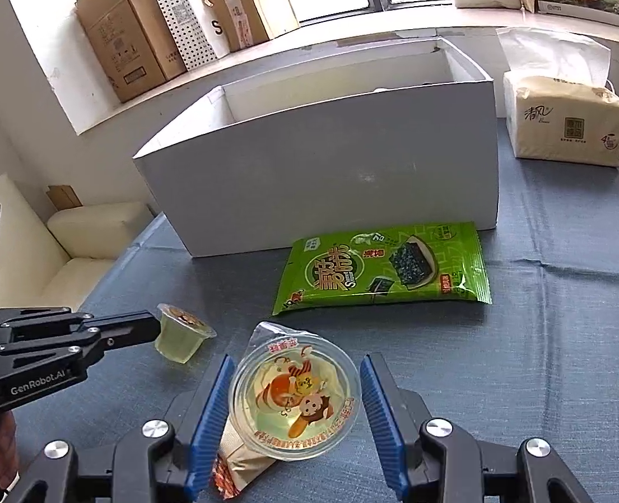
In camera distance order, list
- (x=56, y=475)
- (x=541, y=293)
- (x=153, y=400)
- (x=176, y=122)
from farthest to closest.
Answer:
(x=176, y=122), (x=153, y=400), (x=541, y=293), (x=56, y=475)

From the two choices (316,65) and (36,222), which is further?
(36,222)

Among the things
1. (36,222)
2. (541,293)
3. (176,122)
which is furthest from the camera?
(36,222)

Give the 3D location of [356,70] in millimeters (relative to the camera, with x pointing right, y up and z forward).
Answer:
(57, 215, 365)

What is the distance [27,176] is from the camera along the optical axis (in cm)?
101.1

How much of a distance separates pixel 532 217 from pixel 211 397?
275 mm

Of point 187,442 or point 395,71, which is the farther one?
point 395,71

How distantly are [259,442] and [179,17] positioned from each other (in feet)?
3.145

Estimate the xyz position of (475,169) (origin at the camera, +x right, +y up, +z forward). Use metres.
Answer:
(0.116, 0.059, 0.218)

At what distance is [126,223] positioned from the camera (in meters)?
0.821

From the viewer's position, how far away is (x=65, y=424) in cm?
21.4

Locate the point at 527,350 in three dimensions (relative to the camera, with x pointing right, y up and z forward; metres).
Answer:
(0.130, -0.056, 0.167)

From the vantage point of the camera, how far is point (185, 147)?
247 millimetres

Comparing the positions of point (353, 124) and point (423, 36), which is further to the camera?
point (423, 36)

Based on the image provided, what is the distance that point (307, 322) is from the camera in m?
0.234

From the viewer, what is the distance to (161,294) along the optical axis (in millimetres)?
308

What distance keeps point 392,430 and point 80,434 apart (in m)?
0.265

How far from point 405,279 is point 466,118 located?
0.114 meters

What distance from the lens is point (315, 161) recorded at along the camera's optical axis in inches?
9.42

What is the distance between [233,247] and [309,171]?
113mm

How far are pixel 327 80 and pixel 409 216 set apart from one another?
0.739ft

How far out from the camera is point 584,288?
0.590 ft

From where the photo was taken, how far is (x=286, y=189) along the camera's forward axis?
0.260 m
